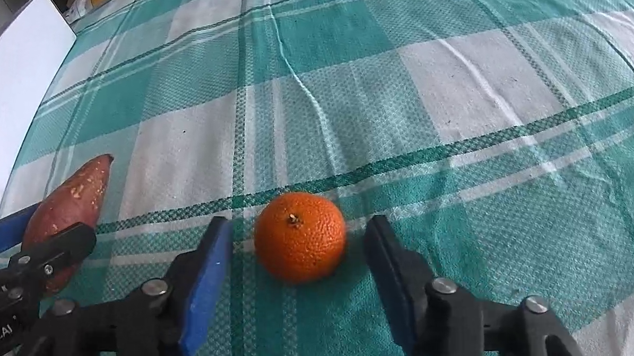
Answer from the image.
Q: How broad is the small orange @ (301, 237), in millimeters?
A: 33mm
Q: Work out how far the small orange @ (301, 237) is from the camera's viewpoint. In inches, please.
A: 4.2in
